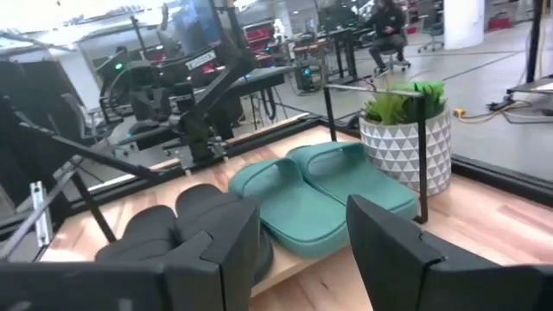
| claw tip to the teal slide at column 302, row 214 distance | 239 mm |
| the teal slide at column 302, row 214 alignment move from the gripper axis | right by 20 mm / down by 131 mm |
